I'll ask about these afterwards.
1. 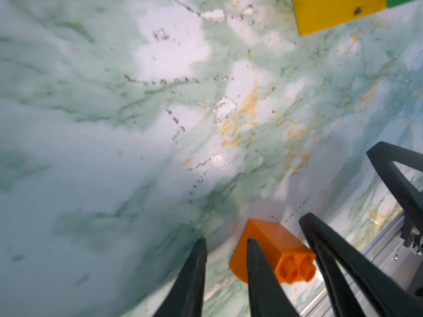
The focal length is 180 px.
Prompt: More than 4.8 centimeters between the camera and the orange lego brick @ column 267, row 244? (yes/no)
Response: yes

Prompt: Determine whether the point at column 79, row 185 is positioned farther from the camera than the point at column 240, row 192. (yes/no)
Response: no

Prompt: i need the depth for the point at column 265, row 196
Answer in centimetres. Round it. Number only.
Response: 11

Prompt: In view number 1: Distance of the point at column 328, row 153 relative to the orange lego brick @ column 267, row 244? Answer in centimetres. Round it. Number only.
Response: 8

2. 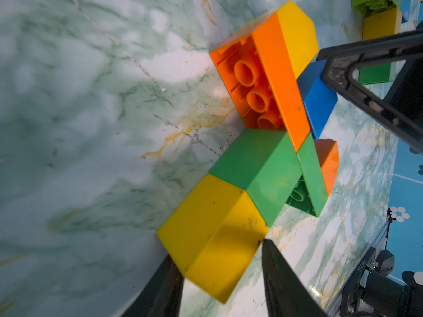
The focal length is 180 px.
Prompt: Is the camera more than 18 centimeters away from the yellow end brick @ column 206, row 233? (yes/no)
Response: no

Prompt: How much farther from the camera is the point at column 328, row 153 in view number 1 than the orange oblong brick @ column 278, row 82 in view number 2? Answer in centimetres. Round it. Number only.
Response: 5

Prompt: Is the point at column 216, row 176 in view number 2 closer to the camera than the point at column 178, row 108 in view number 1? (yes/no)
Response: no

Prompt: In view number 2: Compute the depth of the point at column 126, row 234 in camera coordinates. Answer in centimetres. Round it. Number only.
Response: 9

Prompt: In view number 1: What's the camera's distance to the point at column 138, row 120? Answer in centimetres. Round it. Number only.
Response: 7

